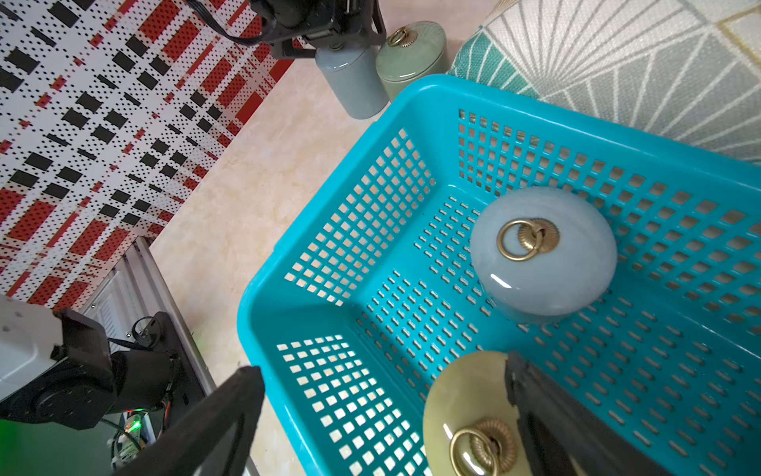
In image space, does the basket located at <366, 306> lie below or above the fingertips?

Above

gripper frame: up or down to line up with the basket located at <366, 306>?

Down

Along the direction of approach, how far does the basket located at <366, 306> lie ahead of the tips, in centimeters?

16.4 cm

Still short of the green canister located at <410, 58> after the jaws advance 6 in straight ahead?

Yes

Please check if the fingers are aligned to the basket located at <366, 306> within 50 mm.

No

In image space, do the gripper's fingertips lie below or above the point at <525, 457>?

Above

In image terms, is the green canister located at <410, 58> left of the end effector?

No

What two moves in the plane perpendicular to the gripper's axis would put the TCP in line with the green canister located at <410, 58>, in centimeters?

2.8 cm to the right and 11.8 cm up

